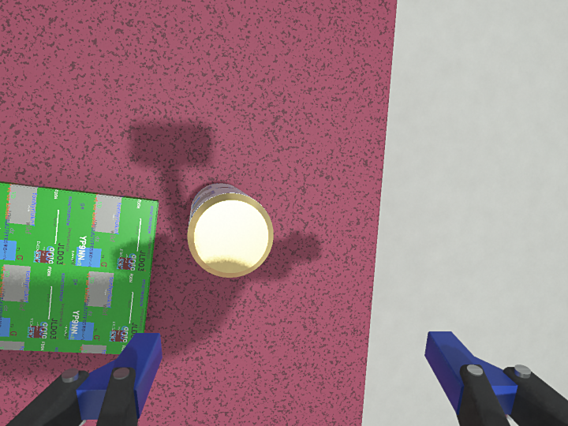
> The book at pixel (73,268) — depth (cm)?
34.9cm
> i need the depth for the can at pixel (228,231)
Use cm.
25.3cm
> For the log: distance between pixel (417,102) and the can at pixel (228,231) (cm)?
118.3cm
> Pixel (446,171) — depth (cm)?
133.7cm
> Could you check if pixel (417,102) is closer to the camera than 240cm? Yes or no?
Yes
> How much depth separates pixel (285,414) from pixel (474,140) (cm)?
92.2cm
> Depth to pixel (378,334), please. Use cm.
135.7cm
